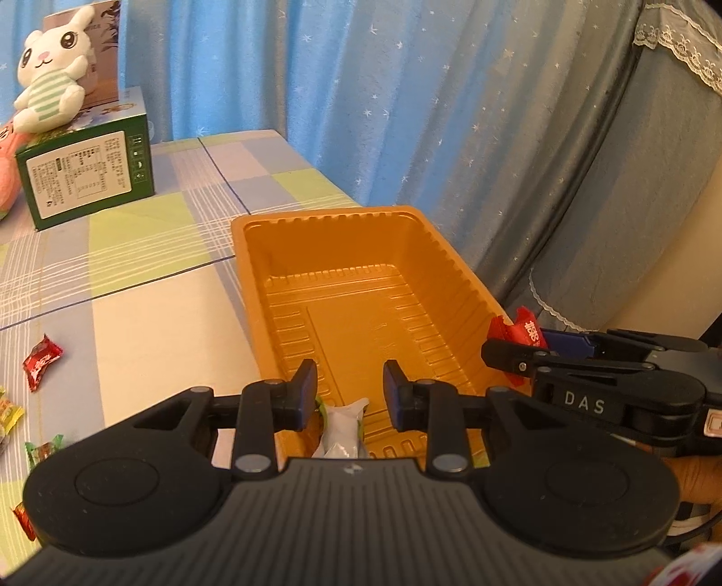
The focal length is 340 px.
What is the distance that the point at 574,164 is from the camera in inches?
36.34

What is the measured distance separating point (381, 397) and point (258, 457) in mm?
230

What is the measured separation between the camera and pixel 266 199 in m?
0.459

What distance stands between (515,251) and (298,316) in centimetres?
113.9

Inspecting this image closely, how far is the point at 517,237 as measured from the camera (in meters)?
1.196

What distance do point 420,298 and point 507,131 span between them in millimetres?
783

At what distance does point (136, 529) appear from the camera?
0.036 meters

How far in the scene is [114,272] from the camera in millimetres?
310

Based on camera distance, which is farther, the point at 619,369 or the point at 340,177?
the point at 340,177

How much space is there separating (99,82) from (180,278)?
38.1 cm

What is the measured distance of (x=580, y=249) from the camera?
2.931ft

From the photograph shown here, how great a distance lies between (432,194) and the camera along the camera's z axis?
103.7 centimetres

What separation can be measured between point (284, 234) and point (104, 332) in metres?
0.210

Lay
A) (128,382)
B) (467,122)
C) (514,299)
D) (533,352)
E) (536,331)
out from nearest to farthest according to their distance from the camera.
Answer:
(533,352) → (536,331) → (128,382) → (467,122) → (514,299)

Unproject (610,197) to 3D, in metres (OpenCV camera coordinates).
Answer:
(0.762, -0.259, 0.753)

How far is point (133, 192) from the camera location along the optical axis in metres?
0.397

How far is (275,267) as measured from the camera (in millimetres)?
347

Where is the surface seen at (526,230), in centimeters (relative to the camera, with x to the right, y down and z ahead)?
(66.4, -20.7, 114.9)

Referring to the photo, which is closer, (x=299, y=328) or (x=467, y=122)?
(x=299, y=328)

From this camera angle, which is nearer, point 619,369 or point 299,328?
point 619,369

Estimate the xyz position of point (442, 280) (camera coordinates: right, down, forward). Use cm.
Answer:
(9.4, -0.5, 34.2)

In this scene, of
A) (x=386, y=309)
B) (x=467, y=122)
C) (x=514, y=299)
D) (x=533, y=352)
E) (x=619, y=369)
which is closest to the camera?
(x=619, y=369)

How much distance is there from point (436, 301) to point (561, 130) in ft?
3.256
